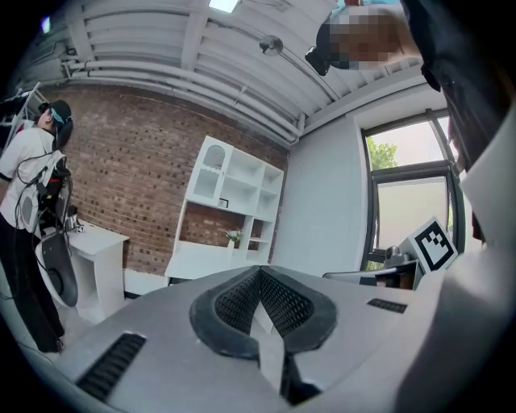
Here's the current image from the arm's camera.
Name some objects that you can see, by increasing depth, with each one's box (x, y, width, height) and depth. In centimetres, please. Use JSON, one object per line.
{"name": "white desk", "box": [165, 241, 102, 38], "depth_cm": 88.1}
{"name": "white shelf cabinet", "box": [165, 136, 119, 143], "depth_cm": 112.3}

